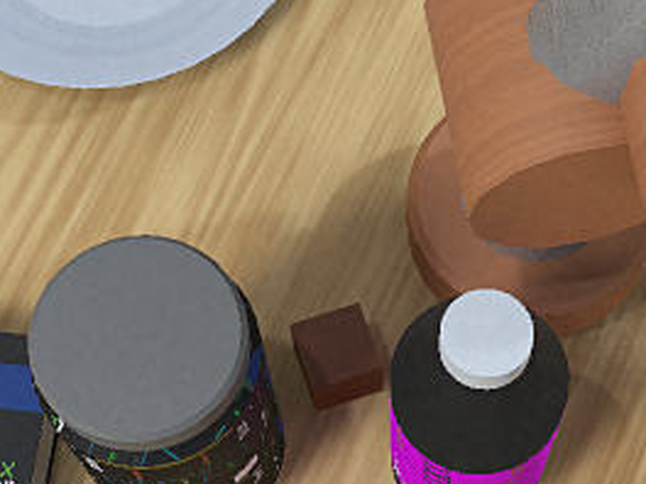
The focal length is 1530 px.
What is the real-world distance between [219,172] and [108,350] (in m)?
0.19

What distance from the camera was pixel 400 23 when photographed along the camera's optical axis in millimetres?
709

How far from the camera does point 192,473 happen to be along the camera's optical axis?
527 mm

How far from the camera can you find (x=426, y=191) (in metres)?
0.64

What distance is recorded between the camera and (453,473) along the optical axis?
21.07 inches

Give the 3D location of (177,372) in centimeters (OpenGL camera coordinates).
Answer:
(-4.8, -4.3, -49.9)

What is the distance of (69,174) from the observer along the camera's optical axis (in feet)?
2.25

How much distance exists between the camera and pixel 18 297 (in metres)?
0.66

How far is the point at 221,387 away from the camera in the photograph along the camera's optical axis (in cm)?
49.7

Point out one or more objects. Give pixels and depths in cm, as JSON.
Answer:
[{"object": "bottle", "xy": [475, 409], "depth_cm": 50.5}, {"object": "cube", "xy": [336, 358], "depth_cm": 61.5}]

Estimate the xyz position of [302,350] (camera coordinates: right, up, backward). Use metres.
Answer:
(-0.008, -0.044, -0.617)

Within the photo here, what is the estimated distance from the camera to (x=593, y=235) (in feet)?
1.87
